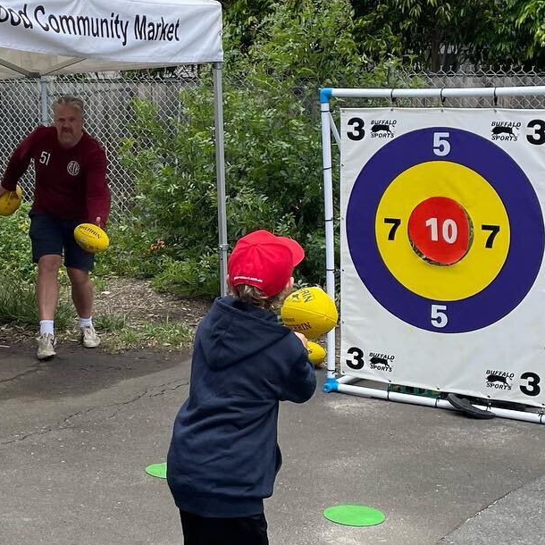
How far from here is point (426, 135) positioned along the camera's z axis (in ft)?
23.1

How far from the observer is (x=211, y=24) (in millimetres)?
8012

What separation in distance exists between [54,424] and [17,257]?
480cm

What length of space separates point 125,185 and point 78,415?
679cm

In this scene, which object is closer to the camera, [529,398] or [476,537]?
[476,537]

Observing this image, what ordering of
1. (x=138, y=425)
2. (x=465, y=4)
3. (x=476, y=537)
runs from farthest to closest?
(x=465, y=4)
(x=138, y=425)
(x=476, y=537)

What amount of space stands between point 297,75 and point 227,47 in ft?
4.19

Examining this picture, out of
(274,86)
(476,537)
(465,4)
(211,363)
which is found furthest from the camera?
(465,4)

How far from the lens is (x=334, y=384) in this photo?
7553mm

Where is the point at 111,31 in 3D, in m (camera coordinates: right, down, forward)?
(-0.93, -1.38, 7.12)

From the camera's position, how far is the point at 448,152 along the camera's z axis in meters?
6.99

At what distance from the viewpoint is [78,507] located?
5419 millimetres

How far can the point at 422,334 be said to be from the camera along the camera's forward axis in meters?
7.21

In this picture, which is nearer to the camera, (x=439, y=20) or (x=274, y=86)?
(x=274, y=86)

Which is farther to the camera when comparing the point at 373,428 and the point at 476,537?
the point at 373,428

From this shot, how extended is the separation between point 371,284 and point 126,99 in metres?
6.62

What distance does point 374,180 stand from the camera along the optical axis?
23.9ft

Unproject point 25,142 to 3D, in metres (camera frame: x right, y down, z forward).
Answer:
(-1.69, -0.89, 8.42)

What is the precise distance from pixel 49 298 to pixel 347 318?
209 cm

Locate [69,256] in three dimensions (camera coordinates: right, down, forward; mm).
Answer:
(-1393, -108, 8462)

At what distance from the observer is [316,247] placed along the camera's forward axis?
9.97 meters

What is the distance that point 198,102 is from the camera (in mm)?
10676

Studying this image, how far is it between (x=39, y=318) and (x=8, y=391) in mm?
1238
